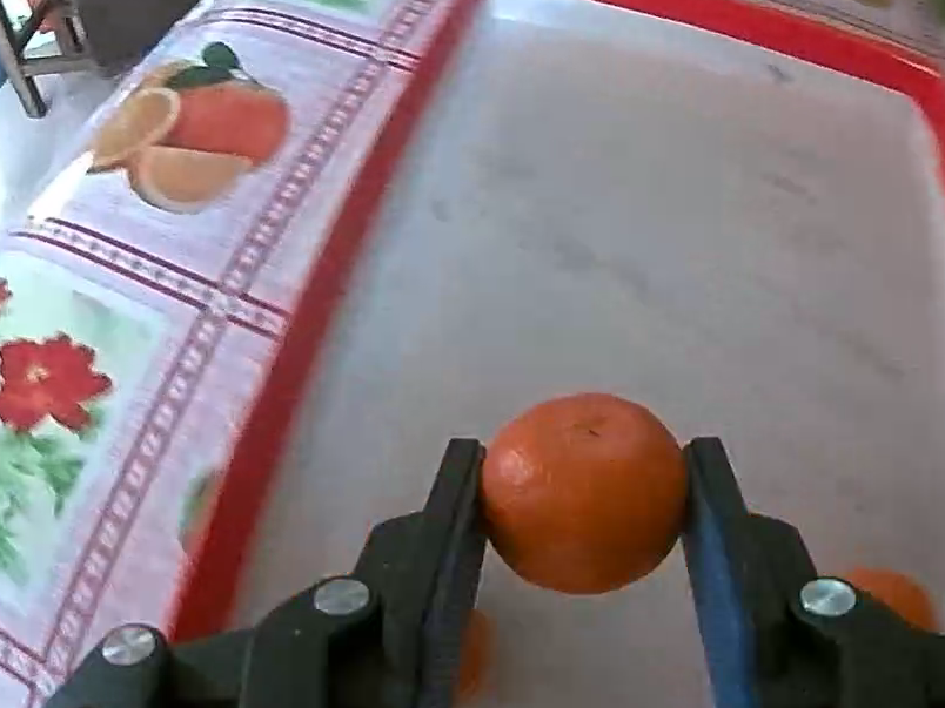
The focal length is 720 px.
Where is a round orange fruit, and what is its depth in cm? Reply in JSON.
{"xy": [581, 483], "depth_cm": 10.3}
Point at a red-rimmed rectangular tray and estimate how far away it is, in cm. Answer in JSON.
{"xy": [724, 213], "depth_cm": 24.4}
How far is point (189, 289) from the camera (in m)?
0.196
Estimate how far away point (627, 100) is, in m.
0.271
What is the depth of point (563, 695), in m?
0.150
